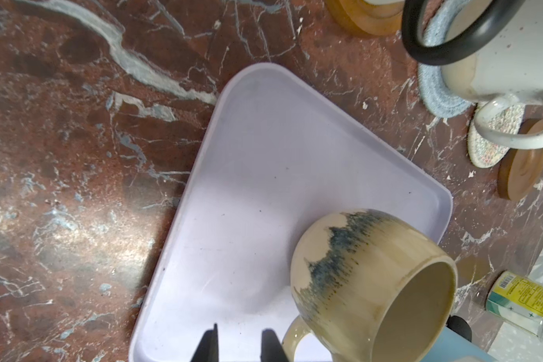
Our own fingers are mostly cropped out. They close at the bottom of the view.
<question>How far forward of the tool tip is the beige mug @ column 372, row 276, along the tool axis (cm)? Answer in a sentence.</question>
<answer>The fingertips would draw level with the beige mug @ column 372, row 276 after a forward move of 5.6 centimetres.</answer>
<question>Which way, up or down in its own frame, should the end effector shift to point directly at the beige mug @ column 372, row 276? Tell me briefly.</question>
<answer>Move the gripper down.</answer>
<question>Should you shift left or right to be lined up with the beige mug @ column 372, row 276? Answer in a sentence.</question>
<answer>In the photo, the beige mug @ column 372, row 276 is found to the right of the gripper.</answer>
